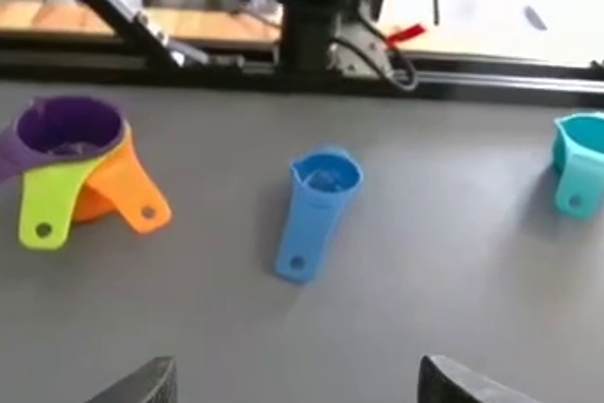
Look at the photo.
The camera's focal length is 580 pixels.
Question: After swapping the blue cup seen at (311,198) with the purple cup seen at (59,135), is the blue cup seen at (311,198) on the right or left side of the purple cup seen at (59,135), as seen by the camera?
Answer: left

Question: Suppose the purple cup seen at (59,135) stays put and the gripper edges left from the camera's view. Does the gap between them shrink?
Answer: yes

